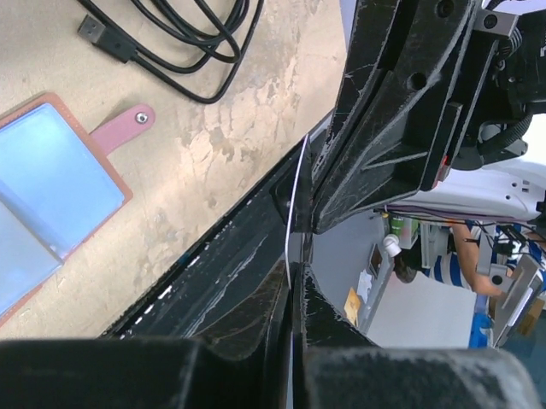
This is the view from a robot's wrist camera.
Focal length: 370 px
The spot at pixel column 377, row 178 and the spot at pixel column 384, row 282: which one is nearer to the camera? The spot at pixel column 377, row 178.
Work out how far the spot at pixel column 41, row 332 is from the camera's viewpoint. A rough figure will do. Roughly 30 centimeters.
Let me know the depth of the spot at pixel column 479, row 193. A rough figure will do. Roughly 45 centimeters.
